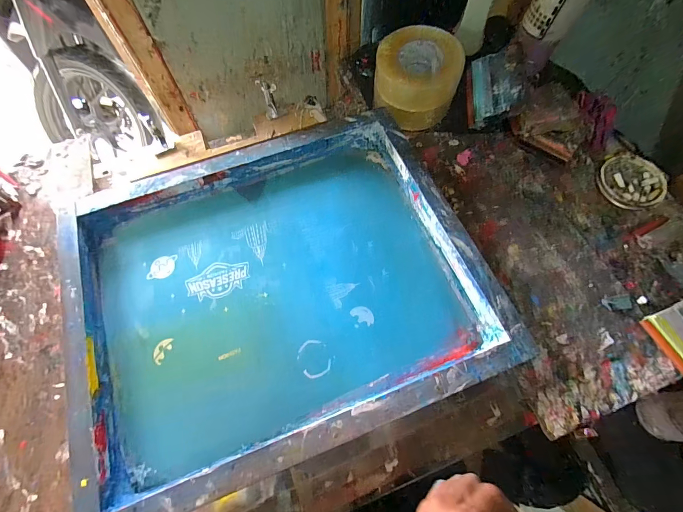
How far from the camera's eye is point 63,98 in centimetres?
110.0

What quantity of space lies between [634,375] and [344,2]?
28.81 inches

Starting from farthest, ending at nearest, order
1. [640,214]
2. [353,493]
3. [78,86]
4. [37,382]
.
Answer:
[78,86] > [640,214] > [37,382] > [353,493]

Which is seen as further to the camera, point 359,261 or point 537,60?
point 537,60

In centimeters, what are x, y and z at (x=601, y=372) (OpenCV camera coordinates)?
(33.9, 15.2, 43.9)

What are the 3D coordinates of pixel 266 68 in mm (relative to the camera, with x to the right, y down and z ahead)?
(-145, -362, 650)

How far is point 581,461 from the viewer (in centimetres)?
80.4

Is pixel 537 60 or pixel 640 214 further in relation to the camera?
pixel 537 60

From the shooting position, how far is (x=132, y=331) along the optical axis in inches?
18.64

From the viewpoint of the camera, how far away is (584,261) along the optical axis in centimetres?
50.4

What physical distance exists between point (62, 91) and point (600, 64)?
159.1 cm

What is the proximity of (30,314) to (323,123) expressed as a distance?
0.531 m

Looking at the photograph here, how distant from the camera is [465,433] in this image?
422 mm

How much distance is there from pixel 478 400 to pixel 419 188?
306 millimetres

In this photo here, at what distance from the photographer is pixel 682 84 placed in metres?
0.718

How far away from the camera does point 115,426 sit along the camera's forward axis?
42.5 cm

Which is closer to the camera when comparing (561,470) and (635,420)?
(635,420)

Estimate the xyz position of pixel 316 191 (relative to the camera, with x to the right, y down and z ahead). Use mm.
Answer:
(-42, -108, 567)

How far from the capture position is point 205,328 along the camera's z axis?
1.559ft

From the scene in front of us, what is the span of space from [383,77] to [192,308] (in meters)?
0.474

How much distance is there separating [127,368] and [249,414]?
179mm

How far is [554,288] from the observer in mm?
492

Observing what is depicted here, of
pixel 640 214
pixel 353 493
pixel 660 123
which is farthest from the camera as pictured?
pixel 660 123
